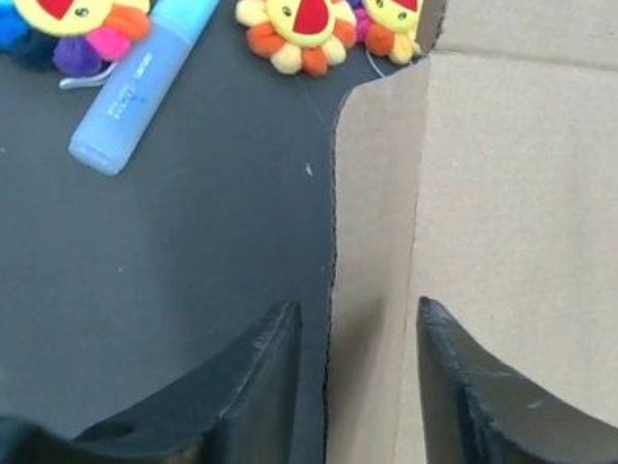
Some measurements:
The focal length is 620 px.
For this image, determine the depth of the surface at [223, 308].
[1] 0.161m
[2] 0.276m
2
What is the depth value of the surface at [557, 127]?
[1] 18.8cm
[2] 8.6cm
1
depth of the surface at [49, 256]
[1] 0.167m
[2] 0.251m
2
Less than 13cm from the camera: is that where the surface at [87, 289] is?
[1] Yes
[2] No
2
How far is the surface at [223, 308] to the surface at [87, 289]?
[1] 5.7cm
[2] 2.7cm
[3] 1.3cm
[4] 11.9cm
1
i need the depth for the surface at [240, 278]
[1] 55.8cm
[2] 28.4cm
2
